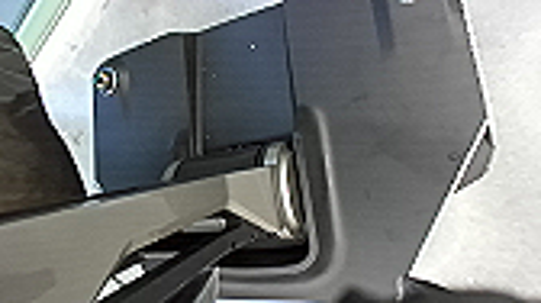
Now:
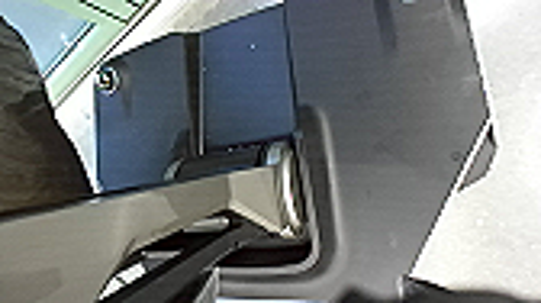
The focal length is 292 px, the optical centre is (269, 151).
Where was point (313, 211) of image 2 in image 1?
[310, 207]
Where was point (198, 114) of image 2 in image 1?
[192, 116]
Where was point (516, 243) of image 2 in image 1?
[518, 236]
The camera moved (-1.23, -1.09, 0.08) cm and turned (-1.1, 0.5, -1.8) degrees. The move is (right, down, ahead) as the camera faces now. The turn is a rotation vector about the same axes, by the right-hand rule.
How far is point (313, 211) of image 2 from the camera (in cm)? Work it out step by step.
Match in image 1: (310, 207)
Lens distortion: small
With the camera's turn undone = (310, 207) rotated by (1.1, -0.5, 1.8) degrees = (306, 202)
Disparity in y = 202 - 211 = -9 px, too small to triangulate
Estimated depth: about 37.2 cm
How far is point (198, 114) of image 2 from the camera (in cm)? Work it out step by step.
Match in image 1: (192, 116)
Lens distortion: small
With the camera's turn undone = (192, 116) rotated by (1.1, -0.5, 1.8) degrees = (190, 108)
Disparity in x = 190 - 198 = -8 px, too small to triangulate
Estimated depth: about 51.0 cm
